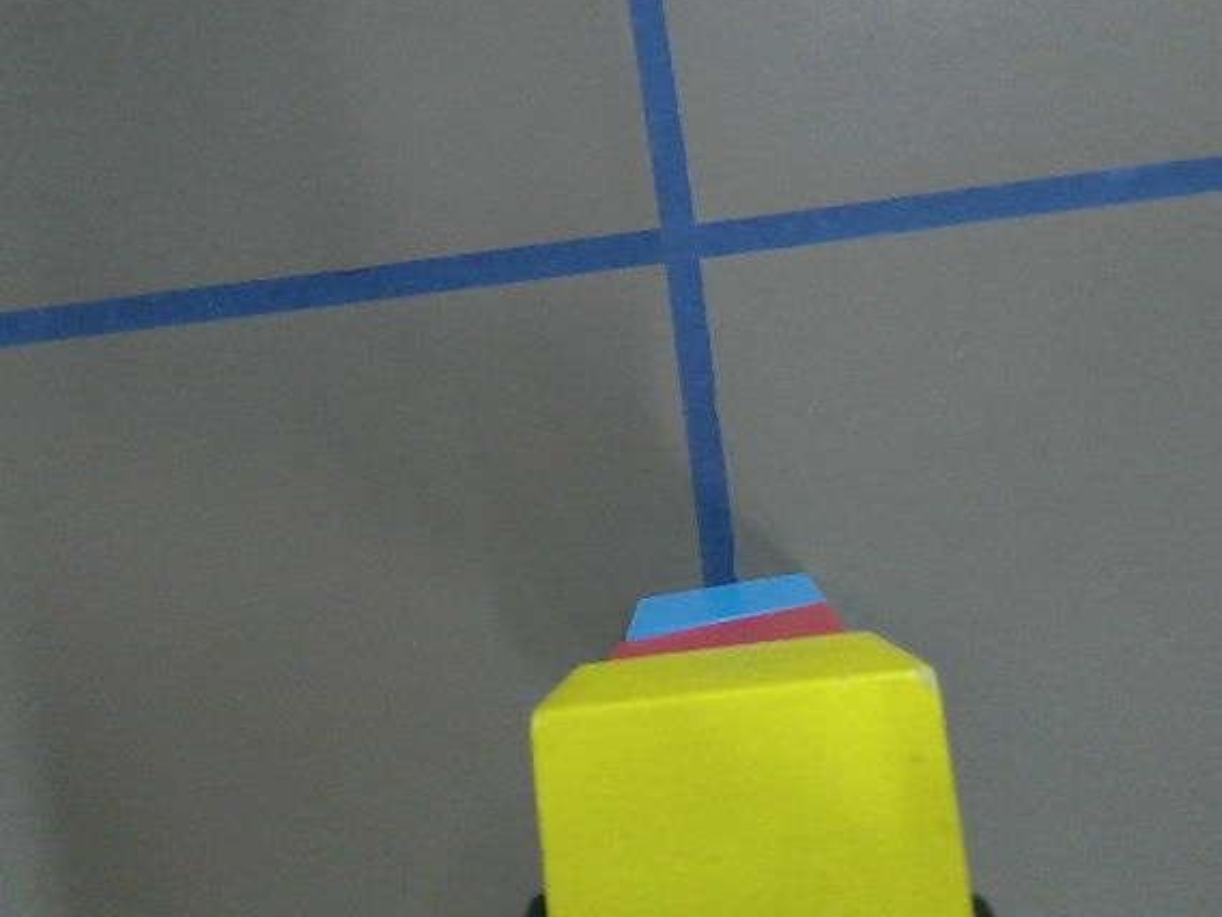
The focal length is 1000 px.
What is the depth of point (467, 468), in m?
0.28
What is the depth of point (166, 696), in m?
0.29
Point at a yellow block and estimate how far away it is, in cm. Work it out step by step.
Pixel: (747, 778)
Opposite edges: (536, 774), (951, 774)
Size in pixels = 951 - 536 = 415 px
True size ≈ 5.5 cm
Depth = focal length * true size / size in pixels = 1000 * 5.5 / 415 = 13.3 cm
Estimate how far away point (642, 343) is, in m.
0.28
